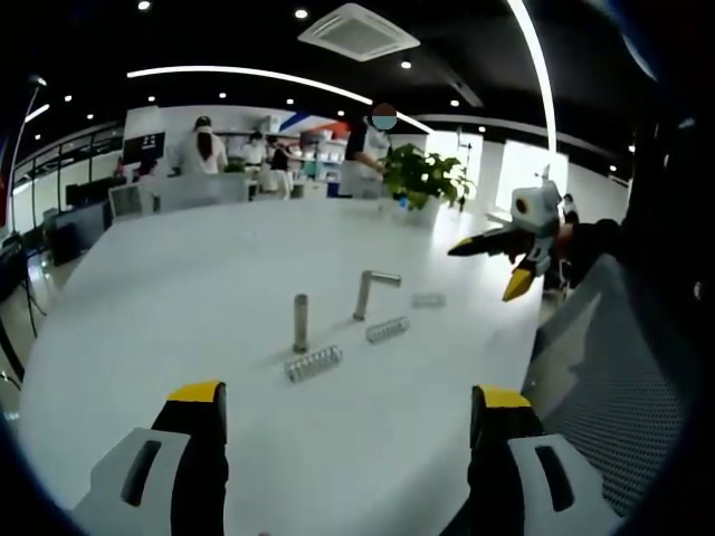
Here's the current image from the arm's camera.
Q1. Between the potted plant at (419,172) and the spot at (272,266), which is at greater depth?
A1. The potted plant at (419,172).

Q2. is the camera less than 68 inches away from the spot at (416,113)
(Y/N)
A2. N.

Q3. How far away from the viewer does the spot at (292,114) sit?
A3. 398.4 centimeters.

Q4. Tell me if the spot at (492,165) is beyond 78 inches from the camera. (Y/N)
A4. Y.

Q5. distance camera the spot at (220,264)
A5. 37.5 centimeters.

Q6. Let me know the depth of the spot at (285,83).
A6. 327.1 centimeters.

